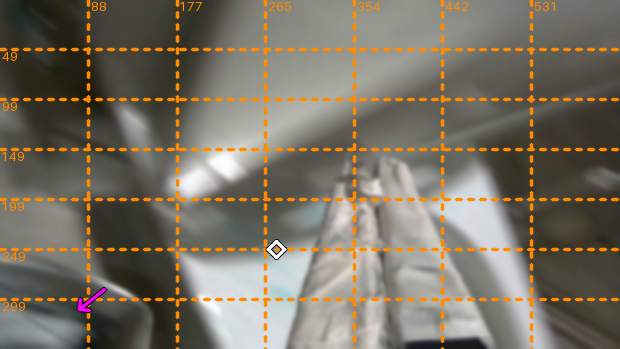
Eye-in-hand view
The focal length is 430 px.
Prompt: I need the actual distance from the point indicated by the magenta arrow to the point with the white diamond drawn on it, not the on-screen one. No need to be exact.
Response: A straight line from the point indicated by the magenta arrow to the point with the white diamond drawn on it would be 224mm long.

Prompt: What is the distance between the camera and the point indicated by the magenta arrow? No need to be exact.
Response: Relative to the camera, the point indicated by the magenta arrow sits at a depth of 445mm.

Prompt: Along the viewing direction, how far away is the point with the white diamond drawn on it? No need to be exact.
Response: The point with the white diamond drawn on it lies at roughly 402mm from the camera.

